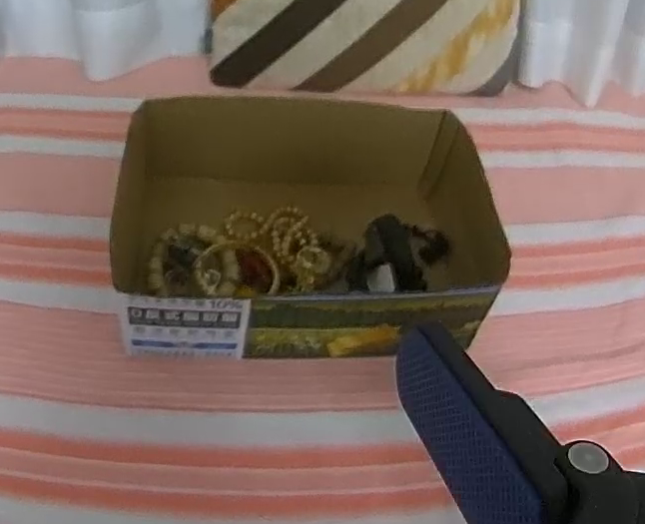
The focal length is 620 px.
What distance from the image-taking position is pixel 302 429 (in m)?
0.43

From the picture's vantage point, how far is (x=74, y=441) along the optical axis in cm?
38.6

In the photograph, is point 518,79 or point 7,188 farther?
point 518,79

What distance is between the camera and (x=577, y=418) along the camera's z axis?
46.3cm

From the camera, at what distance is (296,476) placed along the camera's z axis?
0.40m

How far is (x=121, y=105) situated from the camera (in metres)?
0.64

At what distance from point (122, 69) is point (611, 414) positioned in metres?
0.63

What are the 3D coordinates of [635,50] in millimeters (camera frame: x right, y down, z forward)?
(468, -263, 768)

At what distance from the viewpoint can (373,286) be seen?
19.71 inches

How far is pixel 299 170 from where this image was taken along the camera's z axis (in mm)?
575

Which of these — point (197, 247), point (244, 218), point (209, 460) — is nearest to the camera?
point (209, 460)

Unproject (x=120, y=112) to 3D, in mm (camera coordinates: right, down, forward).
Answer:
(-218, -162, 631)

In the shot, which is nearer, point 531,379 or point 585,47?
point 531,379

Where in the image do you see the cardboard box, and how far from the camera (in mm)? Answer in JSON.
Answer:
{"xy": [472, 178], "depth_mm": 515}

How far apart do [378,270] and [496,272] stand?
3.90 inches

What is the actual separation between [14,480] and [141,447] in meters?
0.09

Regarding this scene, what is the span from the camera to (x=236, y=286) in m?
0.48

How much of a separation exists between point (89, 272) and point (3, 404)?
5.45 inches
